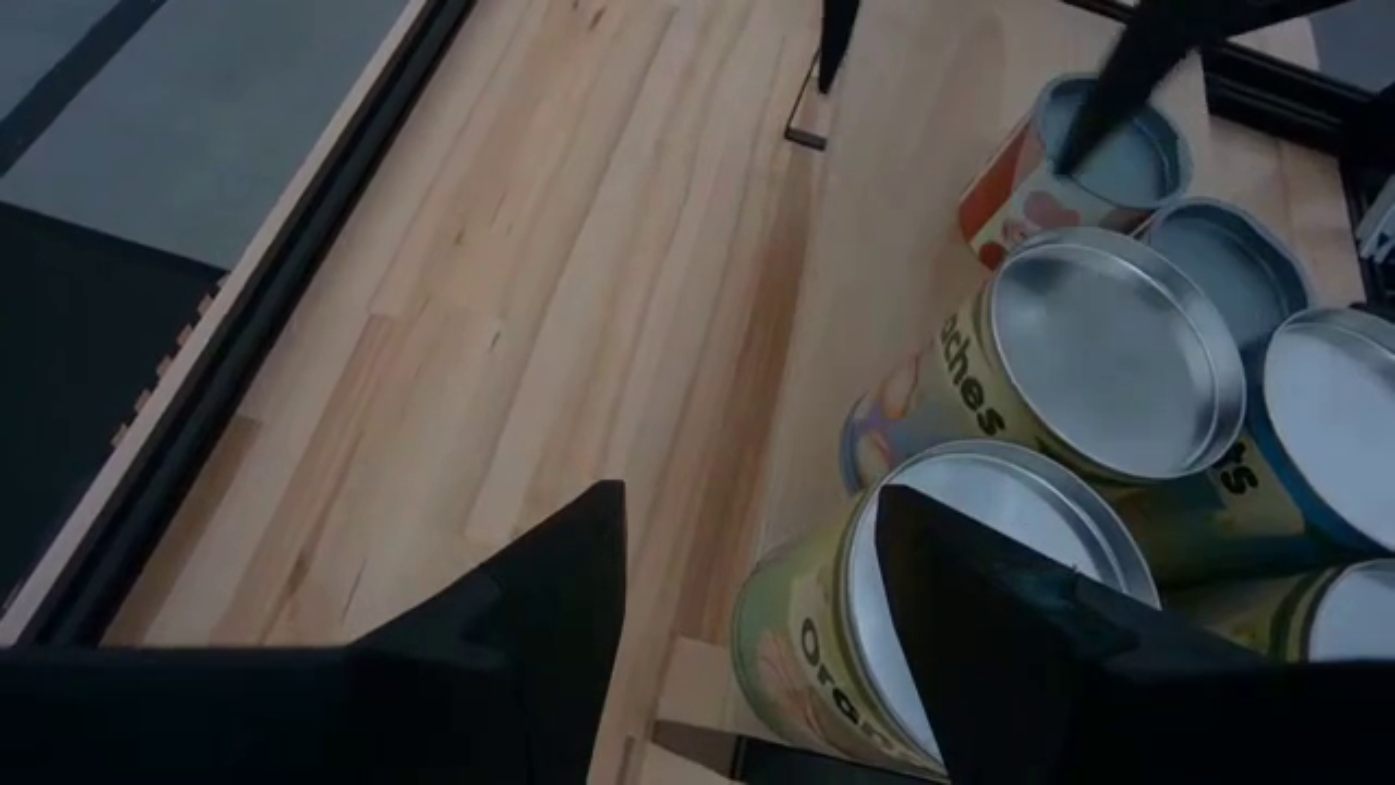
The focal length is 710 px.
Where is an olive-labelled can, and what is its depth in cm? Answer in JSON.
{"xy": [1280, 513], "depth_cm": 18.0}
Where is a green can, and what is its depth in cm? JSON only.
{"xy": [1311, 618], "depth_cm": 15.7}
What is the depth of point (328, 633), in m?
0.327
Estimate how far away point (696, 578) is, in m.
0.371
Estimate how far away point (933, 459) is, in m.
0.151
